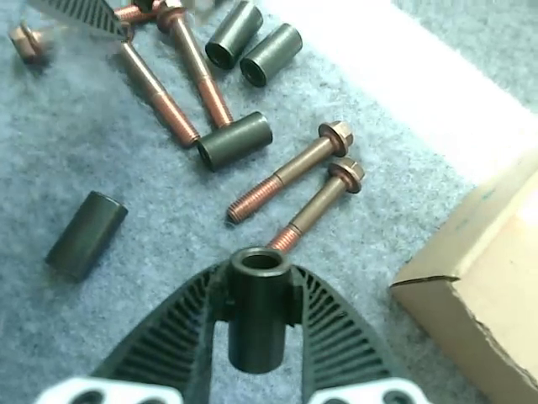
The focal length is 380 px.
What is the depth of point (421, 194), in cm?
20.6
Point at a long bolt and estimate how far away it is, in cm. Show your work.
Pixel: (334, 140)
Opposite edges: (230, 205), (350, 129)
Apparent span = sqrt((350 - 230)^2 + (205 - 129)^2) = 142 px
True span ≈ 7.1 cm
Distance from the camera = focal length * true span / apparent span = 380 * 7.1 / 142 = 19.0 cm
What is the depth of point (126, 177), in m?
0.179
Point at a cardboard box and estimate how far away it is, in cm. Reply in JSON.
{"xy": [456, 285], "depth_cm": 13.9}
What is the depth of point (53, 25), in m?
0.194
